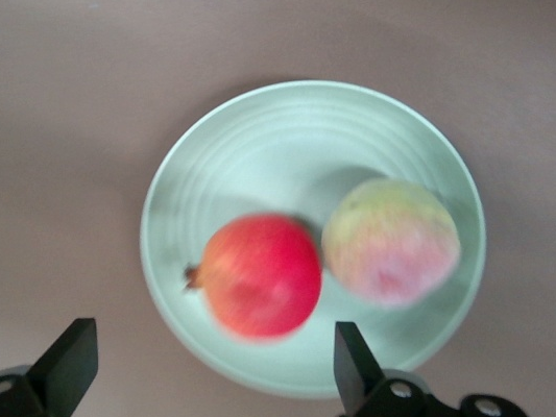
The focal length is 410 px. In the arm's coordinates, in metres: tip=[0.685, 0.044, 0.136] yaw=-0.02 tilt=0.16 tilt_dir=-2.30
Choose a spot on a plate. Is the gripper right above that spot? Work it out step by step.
Plate: at (286, 147)
Going straight down, the gripper lands at: (234, 271)
Error right in the image: about 0.026 m
Error up in the image: about 0.055 m
Image right, in the arm's axes = (cos(yaw), sin(yaw)) = (cos(-0.02), sin(-0.02)) = (1.000, -0.020)
Image up, in the arm's axes = (-sin(yaw), cos(yaw)) = (0.020, 1.000)
Move = error right * image right + error up * image up = 0.026 * (1.000, -0.020) + 0.055 * (0.020, 1.000) = (0.027, 0.054) m
Target = tip + move = (0.685, 0.044) + (0.027, 0.054) = (0.712, 0.098) m
Length of the move = sqrt(0.027^2 + 0.054^2) = 0.060 m
Lined up (within 0.02 m)? 0.060 >= 0.02, so no
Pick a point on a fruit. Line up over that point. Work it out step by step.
Fruit: at (390, 238)
Going straight down, the gripper lands at: (234, 271)
Error right in the image: about 0.083 m
Error up in the image: about 0.015 m
Image right, in the arm's axes = (cos(yaw), sin(yaw)) = (cos(-0.02), sin(-0.02)) = (1.000, -0.020)
Image up, in the arm's axes = (-sin(yaw), cos(yaw)) = (0.020, 1.000)
Move = error right * image right + error up * image up = 0.083 * (1.000, -0.020) + 0.015 * (0.020, 1.000) = (0.083, 0.013) m
Target = tip + move = (0.685, 0.044) + (0.083, 0.013) = (0.768, 0.057) m
Length of the move = sqrt(0.083^2 + 0.013^2) = 0.084 m
Already lined up (within 0.02 m)? 0.084 >= 0.02, so no
